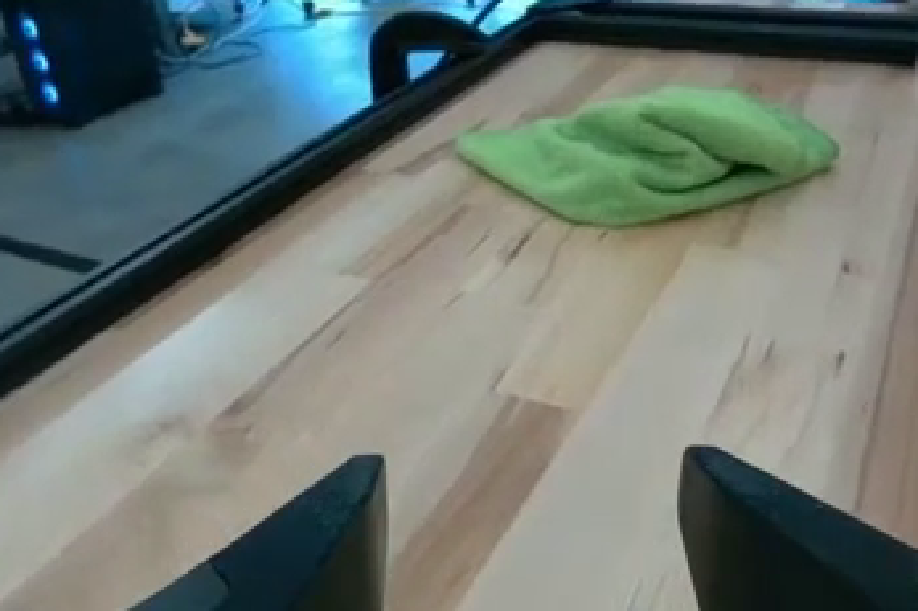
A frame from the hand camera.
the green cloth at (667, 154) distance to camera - 44.4 centimeters
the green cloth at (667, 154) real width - 6.3 centimeters
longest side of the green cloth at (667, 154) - 17.1 centimeters
